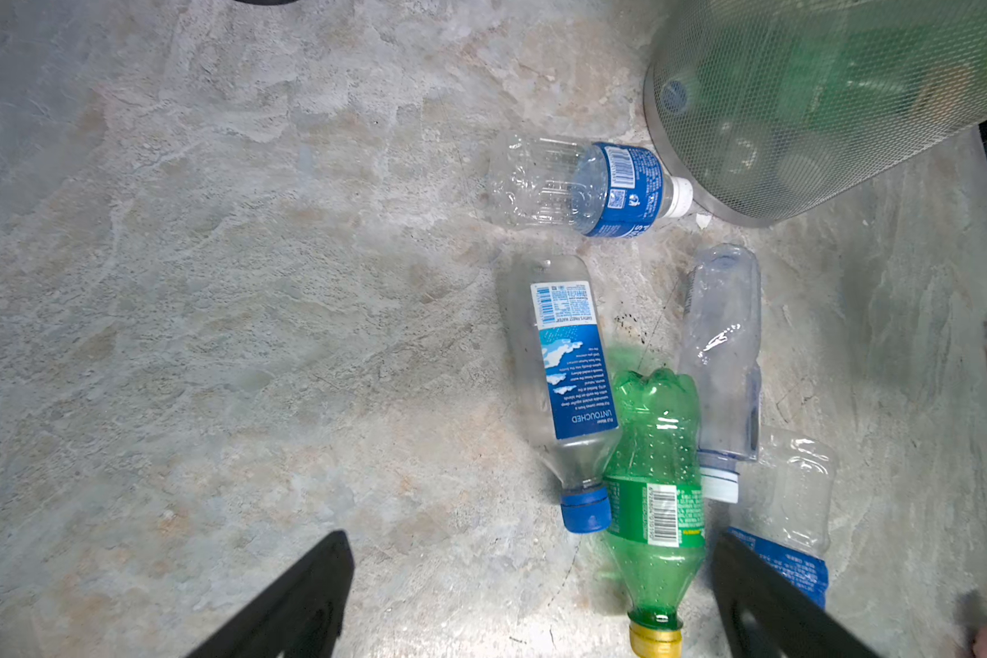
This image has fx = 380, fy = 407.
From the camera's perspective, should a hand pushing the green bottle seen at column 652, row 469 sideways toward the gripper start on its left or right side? right
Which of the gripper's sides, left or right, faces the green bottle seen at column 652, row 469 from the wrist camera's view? right
